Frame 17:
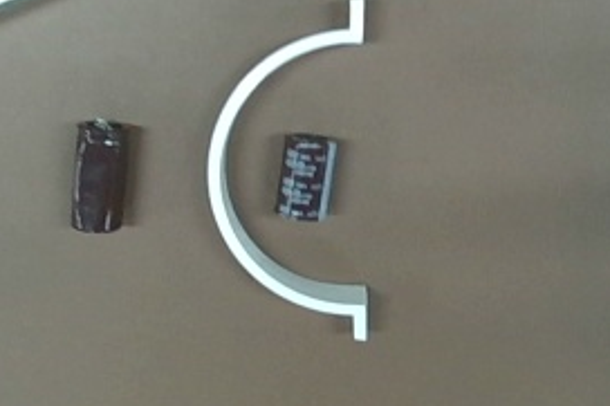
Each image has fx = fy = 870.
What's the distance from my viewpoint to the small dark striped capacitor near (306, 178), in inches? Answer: 19.4
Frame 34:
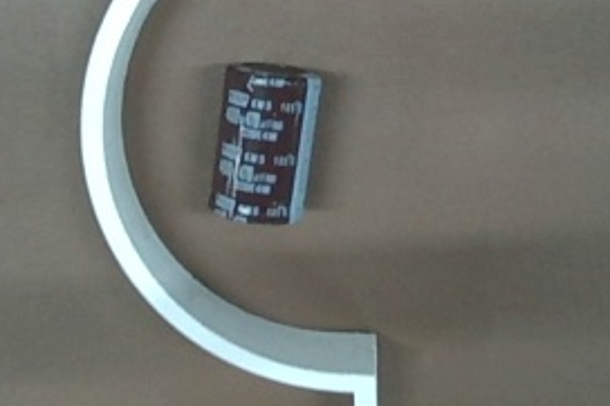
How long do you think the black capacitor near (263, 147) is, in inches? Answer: 1.9
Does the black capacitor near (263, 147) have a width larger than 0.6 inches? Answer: Yes.
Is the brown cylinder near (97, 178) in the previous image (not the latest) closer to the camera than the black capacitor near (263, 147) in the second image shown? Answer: No.
